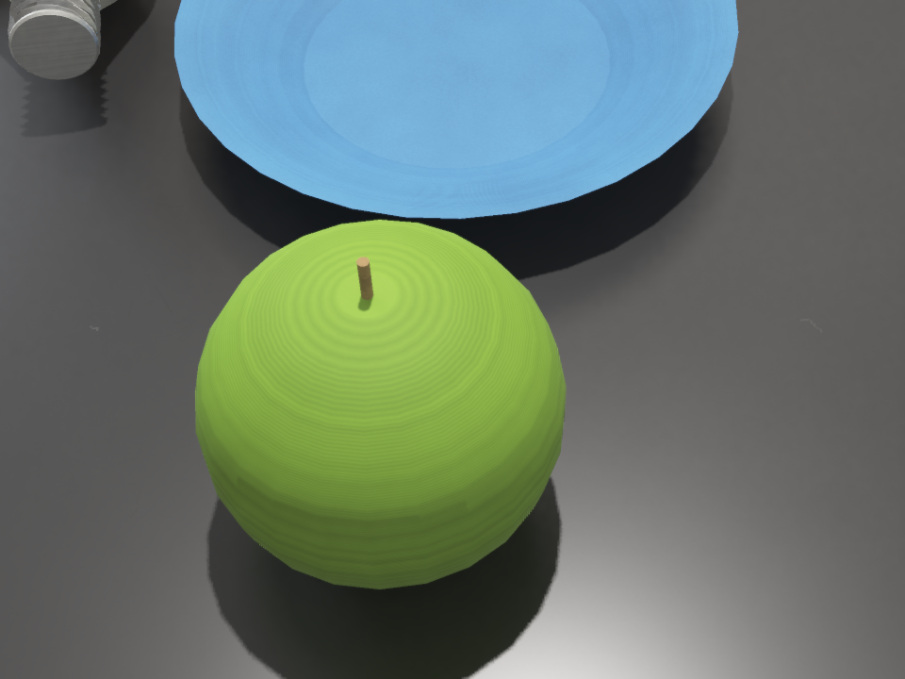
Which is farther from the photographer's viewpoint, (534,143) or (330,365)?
(534,143)

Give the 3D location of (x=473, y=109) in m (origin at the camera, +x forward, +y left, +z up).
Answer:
(0.410, -0.006, 0.068)

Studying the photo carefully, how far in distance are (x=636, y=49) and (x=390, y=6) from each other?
3.18 inches

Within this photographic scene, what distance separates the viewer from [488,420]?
273 mm

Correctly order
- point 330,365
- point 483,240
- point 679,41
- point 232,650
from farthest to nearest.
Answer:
point 679,41 → point 483,240 → point 232,650 → point 330,365

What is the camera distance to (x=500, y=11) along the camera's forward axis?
437 millimetres

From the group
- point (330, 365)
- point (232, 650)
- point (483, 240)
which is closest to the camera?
point (330, 365)

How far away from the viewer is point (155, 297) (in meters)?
0.375

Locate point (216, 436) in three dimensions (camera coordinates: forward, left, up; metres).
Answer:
(0.282, 0.048, -0.020)

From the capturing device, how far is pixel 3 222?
0.394 meters

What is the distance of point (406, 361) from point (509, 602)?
0.251 feet

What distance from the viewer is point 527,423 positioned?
0.917 ft

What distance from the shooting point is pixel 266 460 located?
0.273m

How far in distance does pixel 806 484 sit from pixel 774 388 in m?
0.029

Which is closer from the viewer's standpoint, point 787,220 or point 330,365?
point 330,365

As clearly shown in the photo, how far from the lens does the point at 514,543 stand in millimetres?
325

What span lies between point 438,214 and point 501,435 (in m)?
0.100

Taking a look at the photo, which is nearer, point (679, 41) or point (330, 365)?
point (330, 365)

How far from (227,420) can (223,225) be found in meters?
0.124

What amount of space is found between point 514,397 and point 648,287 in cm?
10.6

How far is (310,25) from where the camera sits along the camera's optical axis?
1.425 ft

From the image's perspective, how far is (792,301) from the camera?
36.7 cm

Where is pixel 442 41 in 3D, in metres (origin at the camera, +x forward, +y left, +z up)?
(0.429, 0.003, 0.092)
